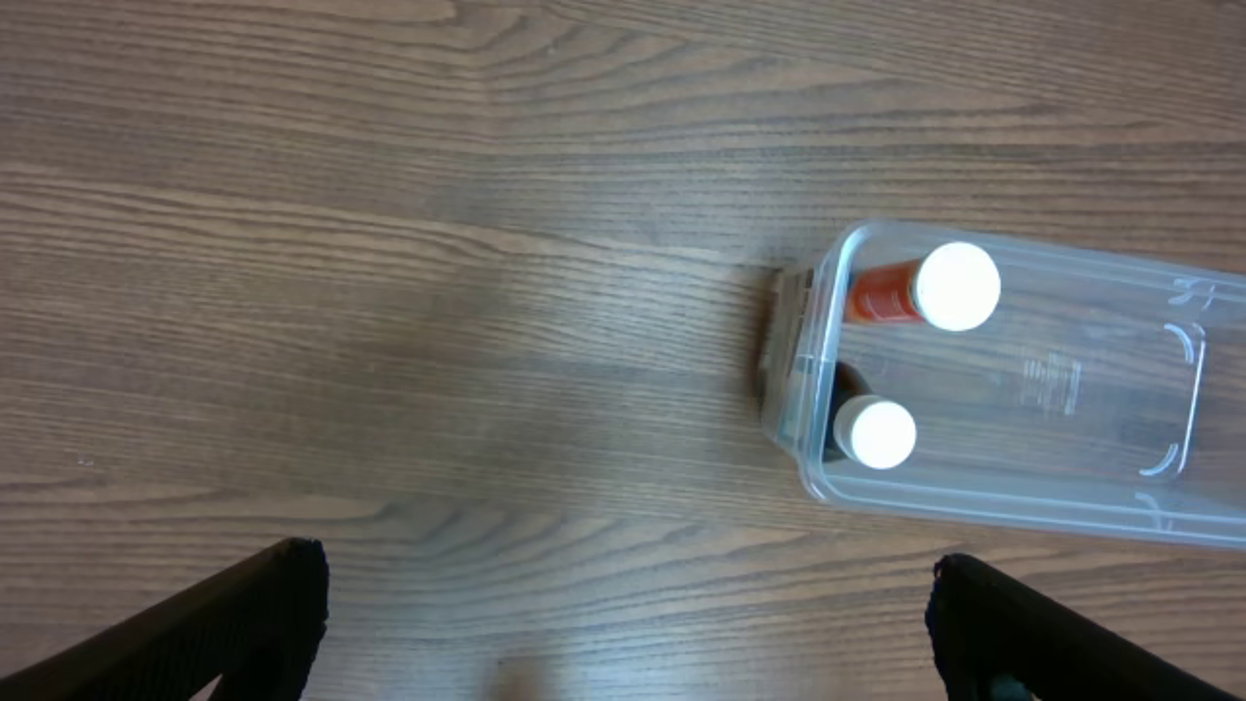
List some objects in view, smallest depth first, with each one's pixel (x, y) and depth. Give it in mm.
orange bottle with white cap: [956, 287], 245 mm
dark bottle with white cap: [873, 431], 271 mm
clear plastic container: [1104, 394], 412 mm

